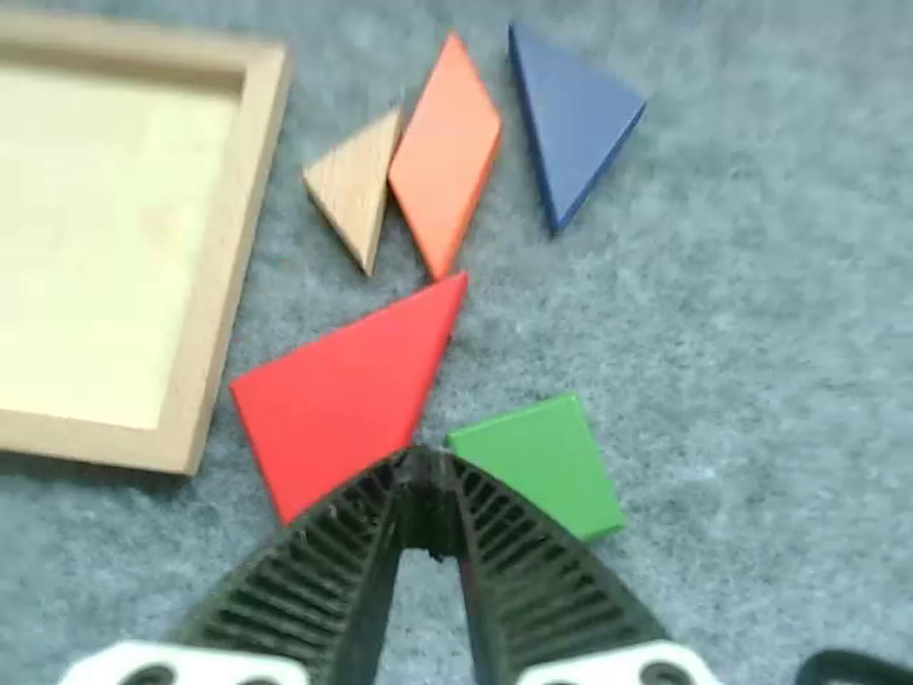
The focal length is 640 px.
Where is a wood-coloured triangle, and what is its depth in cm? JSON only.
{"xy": [347, 181], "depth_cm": 17.5}
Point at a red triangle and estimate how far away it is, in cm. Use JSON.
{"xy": [324, 410], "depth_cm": 16.0}
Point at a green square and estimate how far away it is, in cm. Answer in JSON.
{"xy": [537, 448], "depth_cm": 16.0}
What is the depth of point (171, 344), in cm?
17.0
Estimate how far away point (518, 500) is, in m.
0.105
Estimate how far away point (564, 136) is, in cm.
17.9
